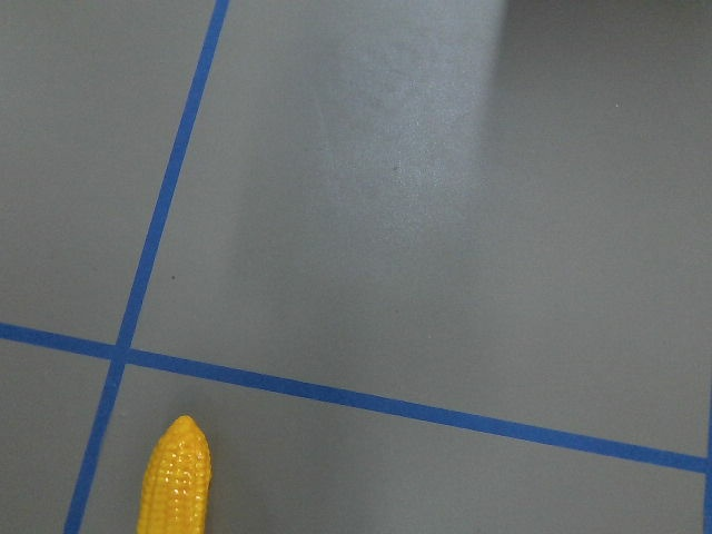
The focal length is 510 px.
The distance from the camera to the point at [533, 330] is 353 mm.
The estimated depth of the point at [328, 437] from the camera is 337 mm.
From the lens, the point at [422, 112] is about 382 mm away.
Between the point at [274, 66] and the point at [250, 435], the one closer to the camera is the point at [250, 435].
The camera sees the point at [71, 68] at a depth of 382 mm.
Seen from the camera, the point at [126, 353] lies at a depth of 344 mm.
